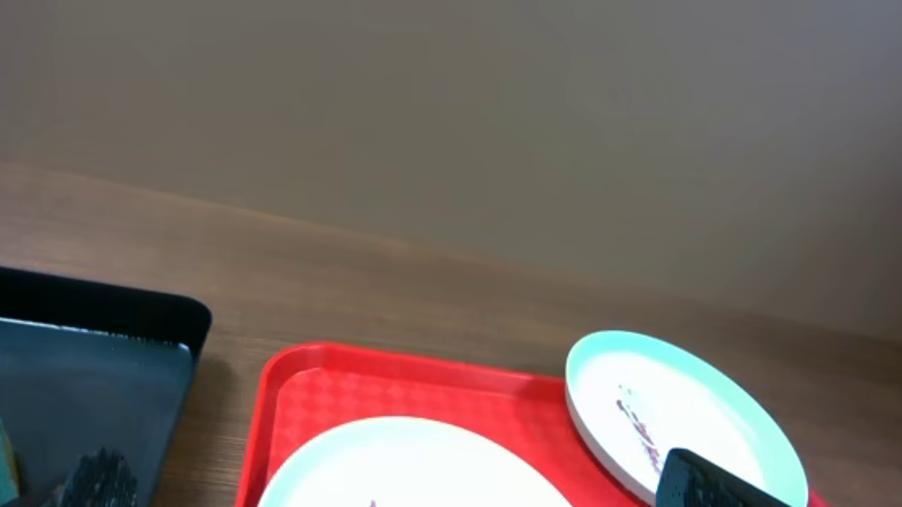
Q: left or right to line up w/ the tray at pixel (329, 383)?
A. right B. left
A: B.
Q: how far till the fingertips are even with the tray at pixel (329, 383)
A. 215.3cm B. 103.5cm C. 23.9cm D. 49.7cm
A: C.
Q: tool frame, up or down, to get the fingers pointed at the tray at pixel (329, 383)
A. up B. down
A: B.
